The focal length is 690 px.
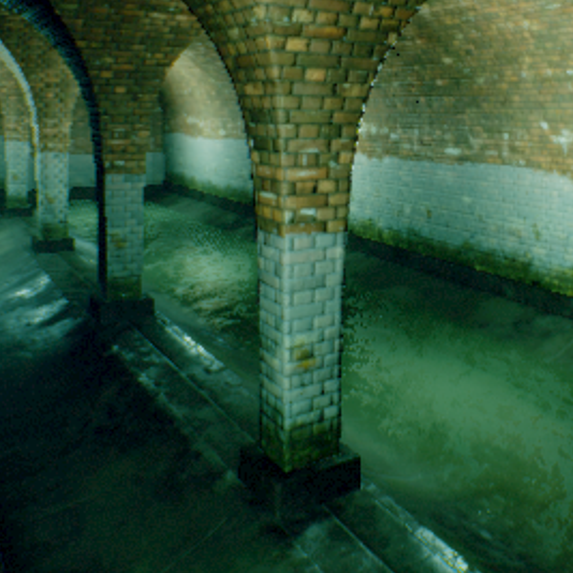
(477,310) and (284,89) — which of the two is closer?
(284,89)

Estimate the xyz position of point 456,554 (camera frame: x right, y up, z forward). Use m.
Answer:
(1.05, -1.56, 4.38)

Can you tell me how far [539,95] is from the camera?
8.42m

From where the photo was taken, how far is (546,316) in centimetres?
885

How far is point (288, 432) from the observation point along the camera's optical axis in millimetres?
4943

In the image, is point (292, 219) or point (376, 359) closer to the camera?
point (292, 219)

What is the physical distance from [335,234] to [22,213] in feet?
49.2

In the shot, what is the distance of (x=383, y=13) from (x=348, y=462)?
306 centimetres

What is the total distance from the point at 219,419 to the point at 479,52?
5.88 metres

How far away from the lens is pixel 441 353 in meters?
9.06

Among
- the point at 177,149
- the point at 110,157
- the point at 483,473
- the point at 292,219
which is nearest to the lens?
the point at 292,219

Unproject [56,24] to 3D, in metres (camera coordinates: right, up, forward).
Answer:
(-2.59, 3.05, 8.19)

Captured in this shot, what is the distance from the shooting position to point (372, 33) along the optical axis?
423 cm

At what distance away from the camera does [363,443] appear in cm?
644

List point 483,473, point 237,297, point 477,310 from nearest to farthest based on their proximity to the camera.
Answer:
point 483,473 → point 477,310 → point 237,297

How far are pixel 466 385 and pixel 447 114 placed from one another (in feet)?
14.7

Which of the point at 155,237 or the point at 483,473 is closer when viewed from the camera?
the point at 483,473

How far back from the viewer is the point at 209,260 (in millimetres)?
15072

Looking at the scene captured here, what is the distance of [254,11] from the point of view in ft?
13.0

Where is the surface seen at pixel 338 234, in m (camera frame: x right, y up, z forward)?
(0.37, 0.37, 4.75)

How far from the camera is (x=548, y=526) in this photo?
5.12 m

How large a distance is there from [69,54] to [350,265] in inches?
241

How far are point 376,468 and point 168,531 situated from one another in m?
1.55
